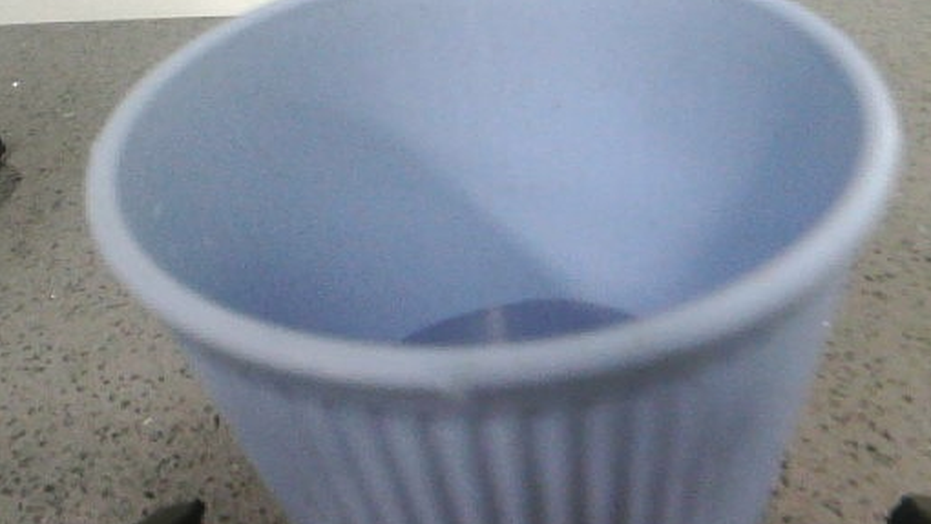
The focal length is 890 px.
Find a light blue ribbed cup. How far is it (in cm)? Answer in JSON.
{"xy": [398, 150], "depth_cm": 13.4}
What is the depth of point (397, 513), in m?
0.084
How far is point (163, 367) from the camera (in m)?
0.227
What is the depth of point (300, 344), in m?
0.070
